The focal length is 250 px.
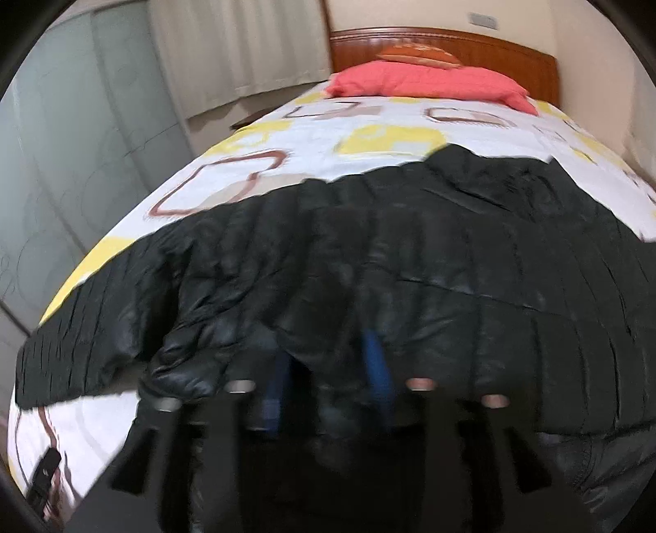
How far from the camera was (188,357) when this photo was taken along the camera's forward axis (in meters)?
0.132

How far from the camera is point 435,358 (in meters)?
0.116

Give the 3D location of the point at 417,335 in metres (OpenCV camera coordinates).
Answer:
(0.045, 0.032, 0.127)

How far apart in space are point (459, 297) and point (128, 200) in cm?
199.2

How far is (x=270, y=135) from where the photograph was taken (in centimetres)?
52.1

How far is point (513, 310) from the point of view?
0.419ft

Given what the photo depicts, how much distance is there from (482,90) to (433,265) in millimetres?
938

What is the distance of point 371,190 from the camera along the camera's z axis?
8.92 inches

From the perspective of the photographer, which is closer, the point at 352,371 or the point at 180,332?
the point at 352,371

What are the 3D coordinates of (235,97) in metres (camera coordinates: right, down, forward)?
(-0.668, -1.230, 1.319)

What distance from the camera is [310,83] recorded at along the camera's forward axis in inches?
46.42

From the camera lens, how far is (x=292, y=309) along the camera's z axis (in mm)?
145

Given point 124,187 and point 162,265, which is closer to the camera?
point 162,265

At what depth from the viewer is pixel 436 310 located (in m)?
0.136

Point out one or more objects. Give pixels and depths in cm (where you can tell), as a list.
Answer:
- wooden headboard (492, 53)
- red pillow (427, 82): 68.9 cm

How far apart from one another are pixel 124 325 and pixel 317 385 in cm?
15.0

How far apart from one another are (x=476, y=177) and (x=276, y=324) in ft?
0.775

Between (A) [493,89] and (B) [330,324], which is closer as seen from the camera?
(B) [330,324]
